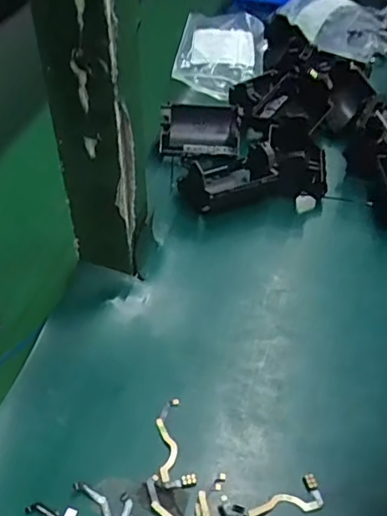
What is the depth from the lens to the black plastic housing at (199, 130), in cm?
48.8
